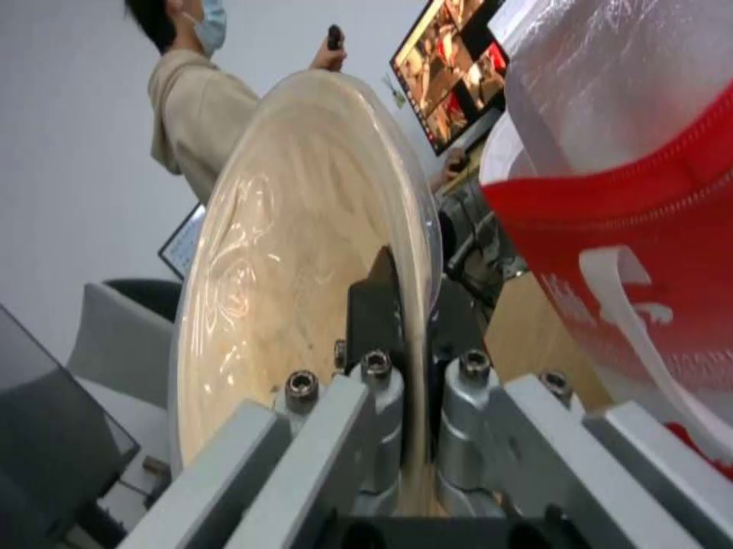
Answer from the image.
So how far away from us is the spot at x=163, y=249 in this picture in m? -> 2.3
Could you work out the distance between the spot at x=163, y=249 and the bowl at x=298, y=229 in m? -> 2.4
Find how much deeper the spot at x=124, y=406 is than the bowl at x=298, y=229 in this image. (Unit: m) -> 2.1
Give me the difference in range between the spot at x=265, y=59 and the bag at x=634, y=221, the first being farther. (Unit: m) -> 2.8
If you measured from the camera, would the spot at x=259, y=174 or the spot at x=117, y=49 be closer? -> spot at x=259, y=174
Which is further into the scene, the spot at x=656, y=173 or the spot at x=363, y=25? -> spot at x=363, y=25
Say how far the bag at x=634, y=221 is from the spot at x=124, y=406. (Unit: m) -> 2.8
